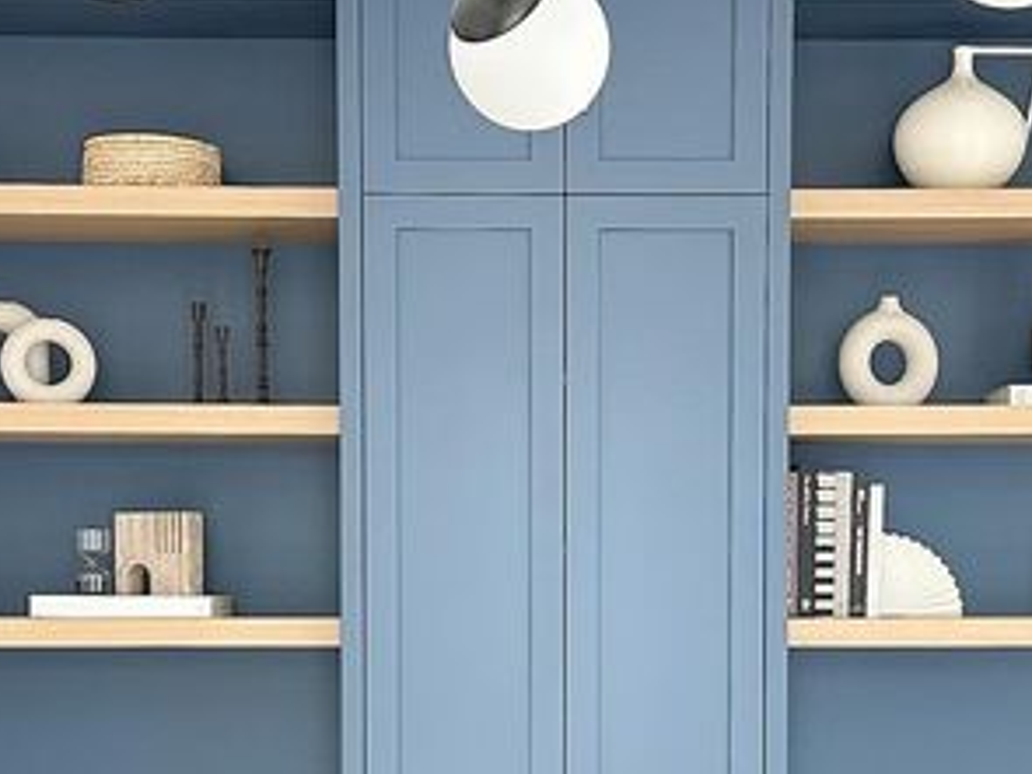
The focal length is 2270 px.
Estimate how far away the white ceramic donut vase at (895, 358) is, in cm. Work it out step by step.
Edges: (888, 295), (888, 408)
Actual span: about 19.4 cm
Span in pixels = 408 - 295 = 113 px
Depth = focal length * actual span / span in pixels = 2270 * 19.4 / 113 = 389.7 cm
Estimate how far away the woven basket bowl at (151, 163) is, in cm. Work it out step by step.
Edges: (80, 159), (223, 161)
Actual span: about 23.6 cm
Span in pixels = sqrt((223 - 80)^2 + (161 - 159)^2) = 143 px
Depth = focal length * actual span / span in pixels = 2270 * 23.6 / 143 = 374.6 cm
